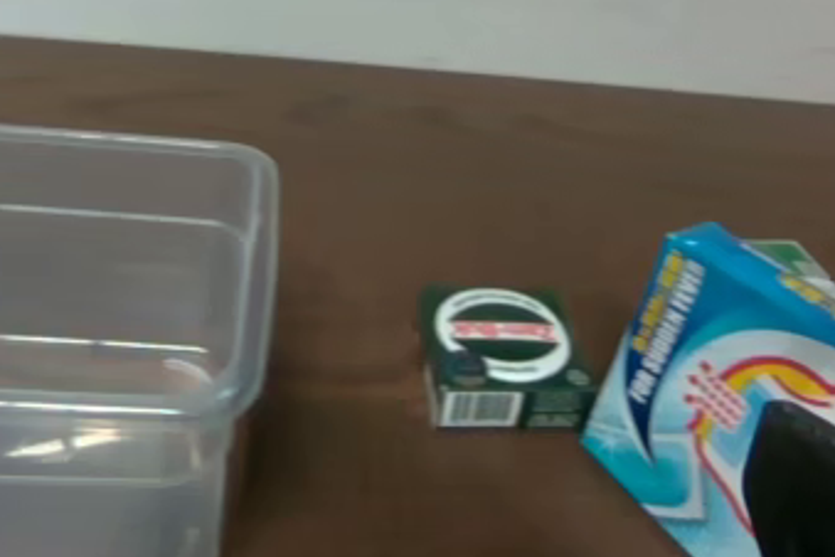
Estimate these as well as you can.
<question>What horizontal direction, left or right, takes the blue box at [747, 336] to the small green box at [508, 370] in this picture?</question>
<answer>left</answer>
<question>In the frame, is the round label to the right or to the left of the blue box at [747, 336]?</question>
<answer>left</answer>
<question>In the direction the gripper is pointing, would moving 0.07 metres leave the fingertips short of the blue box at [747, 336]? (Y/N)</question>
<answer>Y</answer>
